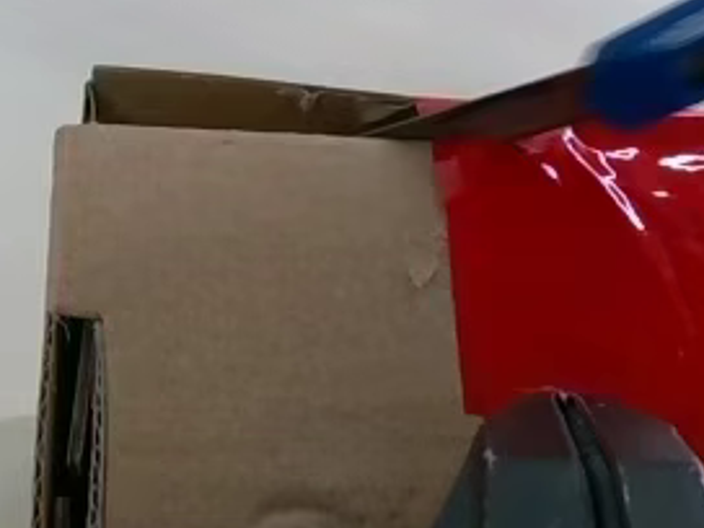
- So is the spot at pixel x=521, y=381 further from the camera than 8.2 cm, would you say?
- yep
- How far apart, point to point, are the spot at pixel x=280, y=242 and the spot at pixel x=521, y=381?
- about 3.0 cm
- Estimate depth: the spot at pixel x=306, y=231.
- about 11.5 cm
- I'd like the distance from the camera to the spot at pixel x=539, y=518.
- about 7.6 cm
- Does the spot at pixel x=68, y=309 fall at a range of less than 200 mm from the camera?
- yep
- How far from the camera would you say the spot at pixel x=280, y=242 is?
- about 11.4 cm
